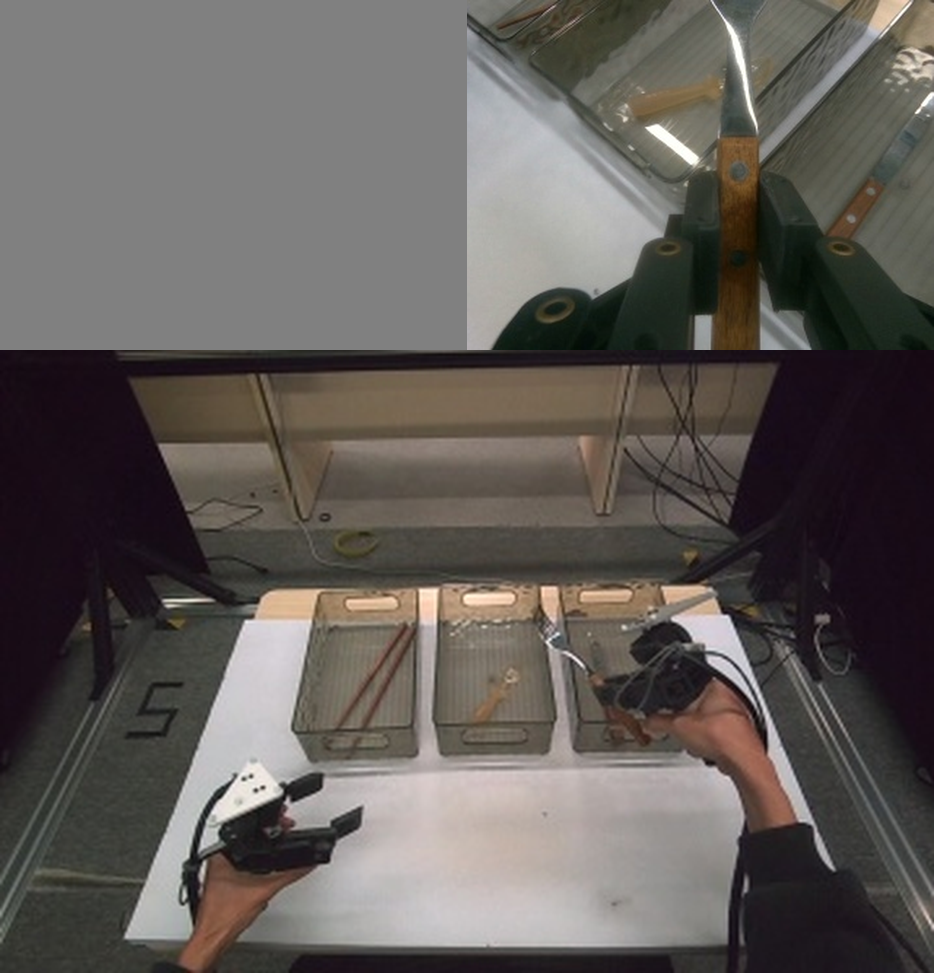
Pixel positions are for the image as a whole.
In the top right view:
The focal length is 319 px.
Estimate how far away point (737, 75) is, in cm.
9.0
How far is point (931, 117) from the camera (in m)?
0.266
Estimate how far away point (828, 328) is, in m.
0.061
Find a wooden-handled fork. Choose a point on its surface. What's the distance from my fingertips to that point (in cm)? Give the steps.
Where the fingertips would meet: pixel (734, 193), depth ~ 11.2 cm
Wooden-handled fork: pixel (736, 191), depth ~ 8.6 cm
Ahead = object depth - fingertip depth = 8.6 - 11.2 = -2.6 cm
Right of the fingertips ~ -0.1 cm
Down from the fingertips ~ -0.2 cm
Distance = sqrt(ahead**2 + right**2 + down**2) = sqrt((-2.6)**2 + (-0.1)**2 + (-0.2)**2) = 2.6 cm
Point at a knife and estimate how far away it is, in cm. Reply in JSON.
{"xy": [883, 178], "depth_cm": 24.3}
